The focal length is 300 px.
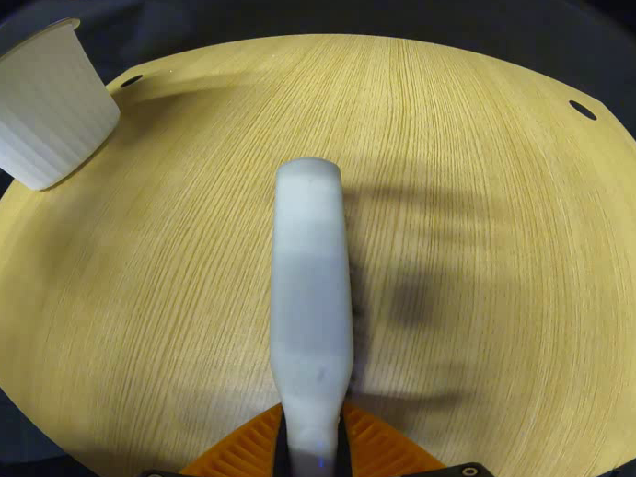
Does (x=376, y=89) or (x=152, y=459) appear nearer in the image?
(x=152, y=459)

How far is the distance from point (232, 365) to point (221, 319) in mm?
32

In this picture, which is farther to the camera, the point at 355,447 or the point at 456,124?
the point at 456,124

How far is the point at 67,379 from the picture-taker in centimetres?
14.3

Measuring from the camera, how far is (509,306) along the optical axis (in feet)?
0.504

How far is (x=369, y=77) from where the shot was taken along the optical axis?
29.0 cm

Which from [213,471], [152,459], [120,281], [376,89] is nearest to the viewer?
[213,471]

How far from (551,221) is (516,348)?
12.2 cm

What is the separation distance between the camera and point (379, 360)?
0.145 metres

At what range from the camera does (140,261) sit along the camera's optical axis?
0.623 ft

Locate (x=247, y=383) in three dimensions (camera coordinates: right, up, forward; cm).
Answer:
(-4.0, -9.2, 14.3)

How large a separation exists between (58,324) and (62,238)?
0.105m

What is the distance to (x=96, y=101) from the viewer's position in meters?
0.239

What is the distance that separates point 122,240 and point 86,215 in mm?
79

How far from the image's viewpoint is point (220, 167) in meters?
0.229

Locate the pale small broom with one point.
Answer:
(311, 286)

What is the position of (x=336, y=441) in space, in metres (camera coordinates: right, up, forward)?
(0.009, -0.092, 0.092)

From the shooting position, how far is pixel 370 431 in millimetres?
97
